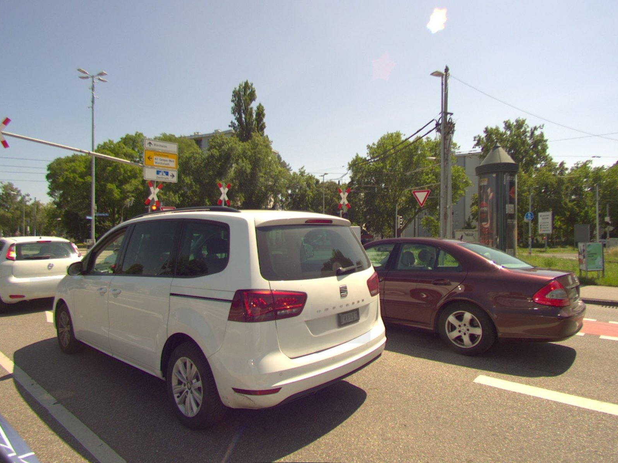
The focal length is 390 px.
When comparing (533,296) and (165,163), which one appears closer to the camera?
(533,296)

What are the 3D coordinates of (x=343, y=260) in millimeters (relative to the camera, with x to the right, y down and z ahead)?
(276, 225, 3106)

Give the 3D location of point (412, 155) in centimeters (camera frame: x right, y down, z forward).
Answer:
(1608, -1151, 6013)

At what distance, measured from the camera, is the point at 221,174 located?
183 feet

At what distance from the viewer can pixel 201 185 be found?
52838 mm

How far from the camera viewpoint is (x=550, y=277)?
167 inches

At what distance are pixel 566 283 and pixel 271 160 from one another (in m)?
56.9

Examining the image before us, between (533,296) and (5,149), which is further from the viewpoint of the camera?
(5,149)

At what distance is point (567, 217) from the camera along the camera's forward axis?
79095mm

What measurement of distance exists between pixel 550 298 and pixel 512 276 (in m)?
0.43

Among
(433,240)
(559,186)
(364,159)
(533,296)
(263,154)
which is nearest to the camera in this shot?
(533,296)

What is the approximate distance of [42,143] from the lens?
1673 cm

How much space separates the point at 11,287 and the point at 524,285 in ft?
27.8

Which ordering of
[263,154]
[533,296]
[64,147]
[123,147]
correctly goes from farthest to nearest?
[123,147] > [263,154] > [64,147] > [533,296]

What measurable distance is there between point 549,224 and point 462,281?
45.9 metres

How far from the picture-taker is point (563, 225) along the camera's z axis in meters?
78.7

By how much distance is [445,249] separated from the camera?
16.6 ft

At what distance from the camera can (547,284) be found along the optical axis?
4256 mm

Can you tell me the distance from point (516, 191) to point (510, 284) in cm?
1340

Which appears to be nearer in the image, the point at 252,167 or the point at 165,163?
the point at 165,163

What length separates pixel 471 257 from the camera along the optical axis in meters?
4.83

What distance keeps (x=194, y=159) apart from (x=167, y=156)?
34.0 metres

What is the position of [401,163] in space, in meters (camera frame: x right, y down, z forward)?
(15.50, -11.16, 65.24)
